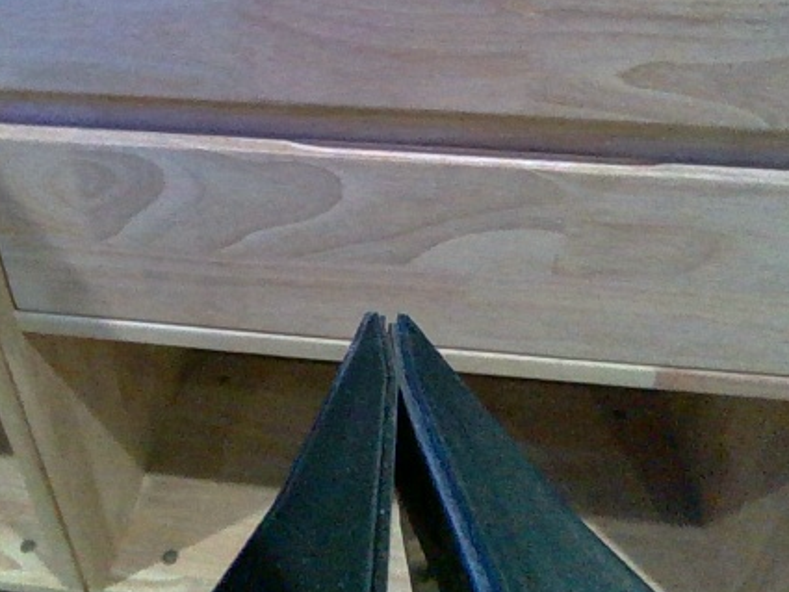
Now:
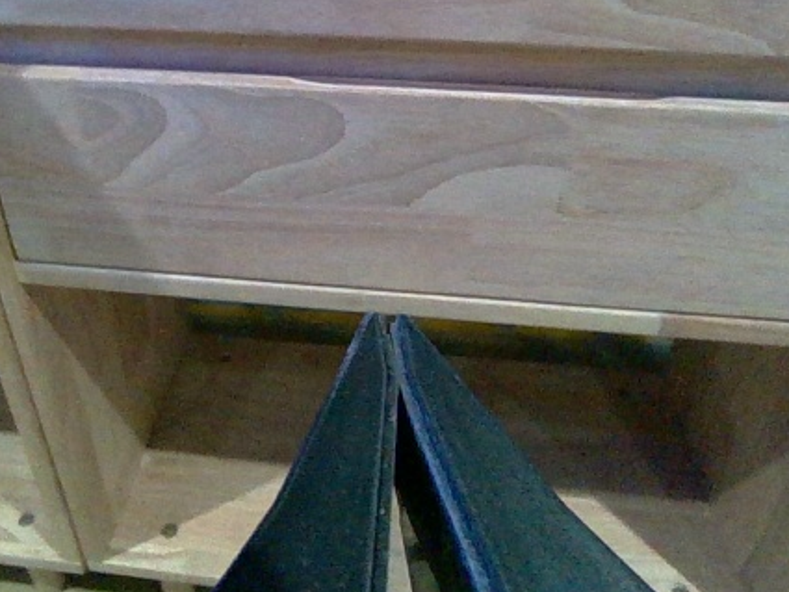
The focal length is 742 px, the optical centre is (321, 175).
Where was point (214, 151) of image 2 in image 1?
[212, 211]
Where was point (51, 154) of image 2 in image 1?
[49, 212]
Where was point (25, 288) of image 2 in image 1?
[25, 335]
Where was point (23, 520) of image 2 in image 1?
[24, 546]
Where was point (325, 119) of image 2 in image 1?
[323, 183]
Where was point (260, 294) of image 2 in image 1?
[259, 344]
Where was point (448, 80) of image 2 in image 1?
[445, 145]
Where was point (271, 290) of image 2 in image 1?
[270, 341]
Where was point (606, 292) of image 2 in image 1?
[601, 346]
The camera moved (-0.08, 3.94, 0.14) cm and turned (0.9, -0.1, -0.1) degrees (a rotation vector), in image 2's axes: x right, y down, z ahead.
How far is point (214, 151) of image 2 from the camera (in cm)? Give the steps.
Match in image 1: (212, 211)
Lens distortion: small
Without the rotation = (212, 211) rotated by (-0.9, 0.1, 0.1) degrees = (213, 222)
Shift in y = 222 - 151 = 71 px
Pixels from centre = 222 - 175 = 47 px
Depth = (focal length * move down - pixels from centre * move ahead) / shift = (742 * 3.94 - 47 * 0.14) / 71 = (2923.48 - 6.58) / 71 = 2916.9 / 71 = 41.1 cm
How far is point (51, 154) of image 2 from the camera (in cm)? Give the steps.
Match in image 1: (49, 212)
Lens distortion: small
Without the rotation = (49, 212) rotated by (-0.9, 0.1, 0.1) degrees = (50, 223)
Shift in y = 223 - 154 = 69 px
Pixels from centre = 223 - 175 = 48 px
Depth = (focal length * move down - pixels from centre * move ahead) / shift = (742 * 3.94 - 48 * 0.14) / 69 = (2923.48 - 6.72) / 69 = 2916.76 / 69 = 42.3 cm
